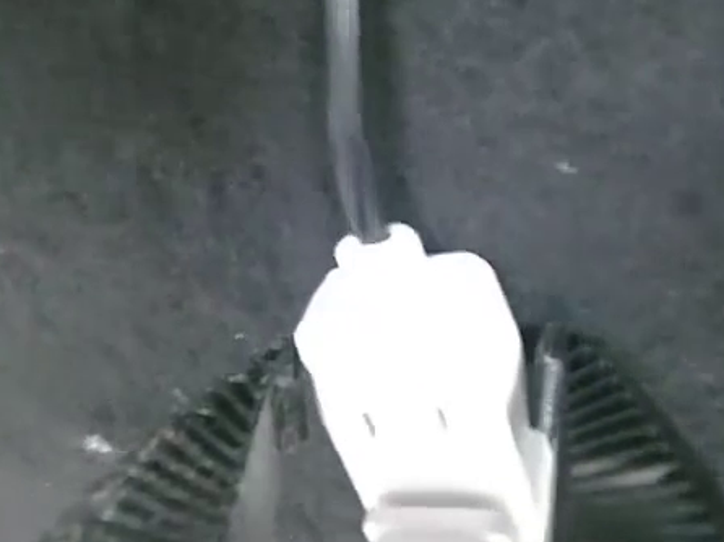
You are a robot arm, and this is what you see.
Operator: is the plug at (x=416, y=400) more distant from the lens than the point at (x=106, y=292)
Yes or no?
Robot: No
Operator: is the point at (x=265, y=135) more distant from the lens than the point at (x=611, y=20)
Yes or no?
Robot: Yes
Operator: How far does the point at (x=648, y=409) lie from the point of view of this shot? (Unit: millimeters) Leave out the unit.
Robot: 101
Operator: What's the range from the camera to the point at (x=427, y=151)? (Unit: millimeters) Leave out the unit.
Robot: 105
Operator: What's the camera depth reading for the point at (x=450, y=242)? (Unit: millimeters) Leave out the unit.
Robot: 112
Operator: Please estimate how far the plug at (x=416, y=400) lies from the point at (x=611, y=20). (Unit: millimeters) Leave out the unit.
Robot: 58
